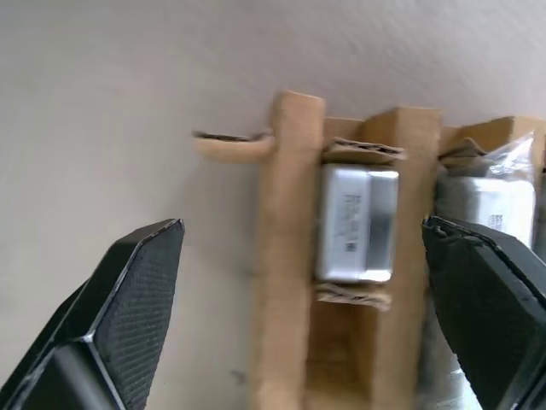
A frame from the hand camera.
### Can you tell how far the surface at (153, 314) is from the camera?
Approx. 7.6cm.

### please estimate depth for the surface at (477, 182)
Approx. 10.8cm.

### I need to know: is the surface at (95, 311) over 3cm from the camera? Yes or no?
Yes.

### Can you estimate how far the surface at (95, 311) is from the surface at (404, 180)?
Approx. 10.3cm.

